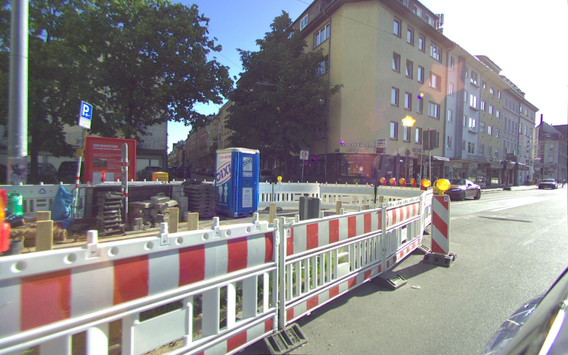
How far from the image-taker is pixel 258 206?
10377 mm

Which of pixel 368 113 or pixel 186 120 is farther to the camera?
pixel 368 113

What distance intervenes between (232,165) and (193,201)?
5.51ft

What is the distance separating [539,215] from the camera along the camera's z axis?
36.9 feet

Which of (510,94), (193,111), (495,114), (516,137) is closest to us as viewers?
(193,111)

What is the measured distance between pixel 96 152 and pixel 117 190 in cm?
284

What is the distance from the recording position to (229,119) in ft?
71.4

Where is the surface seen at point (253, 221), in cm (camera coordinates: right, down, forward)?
(-83, 142, 914)

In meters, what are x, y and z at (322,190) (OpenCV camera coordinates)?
(1.75, 0.65, 12.03)

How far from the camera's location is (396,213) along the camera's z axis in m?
5.02

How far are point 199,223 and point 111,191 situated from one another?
244cm

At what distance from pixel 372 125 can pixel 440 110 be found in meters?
11.9

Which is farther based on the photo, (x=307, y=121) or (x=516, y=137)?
(x=516, y=137)

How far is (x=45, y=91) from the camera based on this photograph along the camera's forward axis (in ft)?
50.9

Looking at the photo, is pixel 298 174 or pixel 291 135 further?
pixel 298 174

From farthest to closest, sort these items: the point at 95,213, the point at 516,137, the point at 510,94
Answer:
1. the point at 516,137
2. the point at 510,94
3. the point at 95,213

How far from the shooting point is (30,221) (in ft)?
23.5

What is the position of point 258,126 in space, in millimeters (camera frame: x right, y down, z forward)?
(-1569, -3320, 21438)

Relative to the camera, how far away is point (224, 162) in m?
10.2

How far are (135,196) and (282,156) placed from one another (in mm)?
19024

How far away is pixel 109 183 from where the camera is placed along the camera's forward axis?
8790mm

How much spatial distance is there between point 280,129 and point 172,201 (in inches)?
592

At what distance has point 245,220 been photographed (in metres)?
9.40
